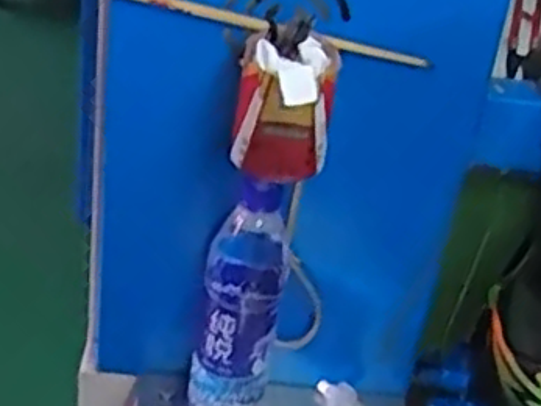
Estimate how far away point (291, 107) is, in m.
0.590
